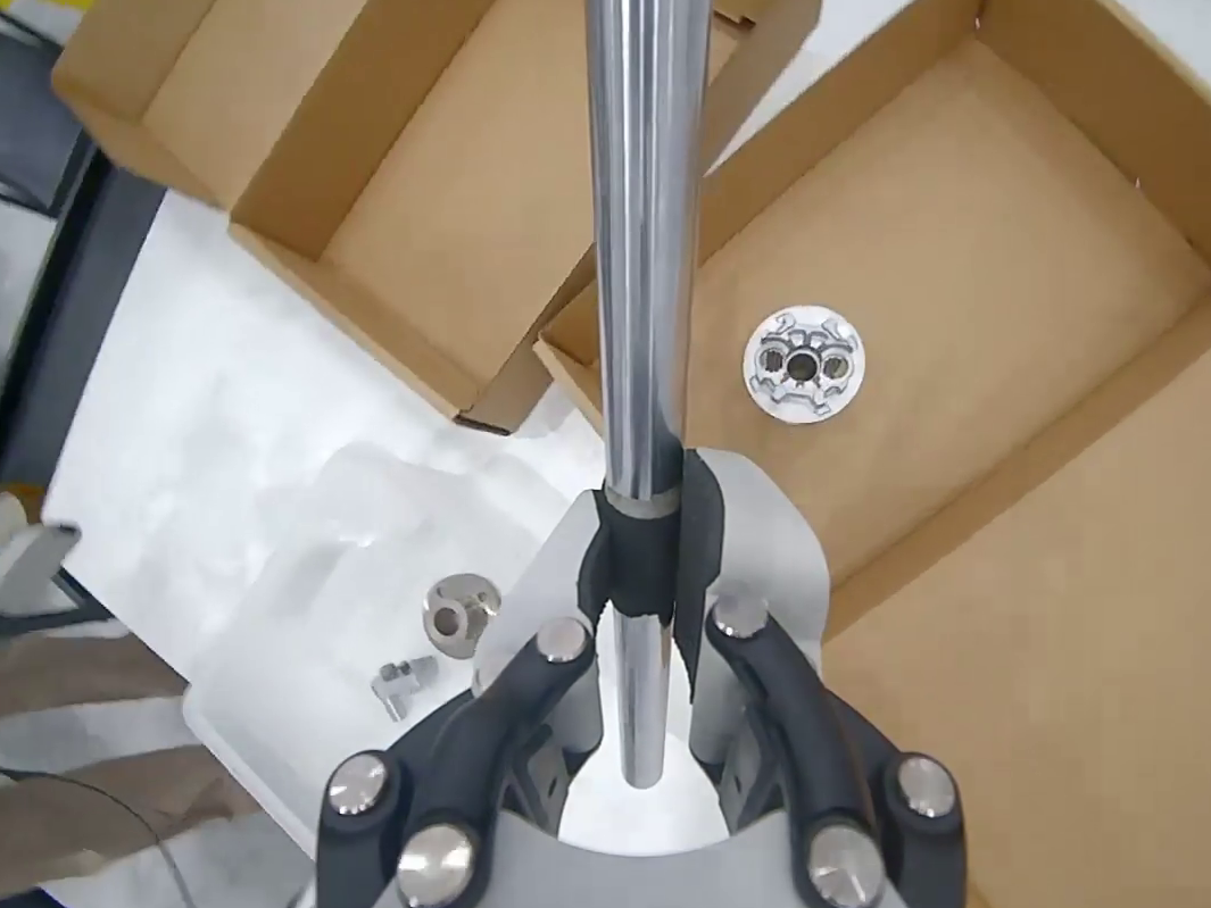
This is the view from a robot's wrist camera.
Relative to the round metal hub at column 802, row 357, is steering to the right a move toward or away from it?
toward
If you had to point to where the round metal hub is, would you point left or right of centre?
right
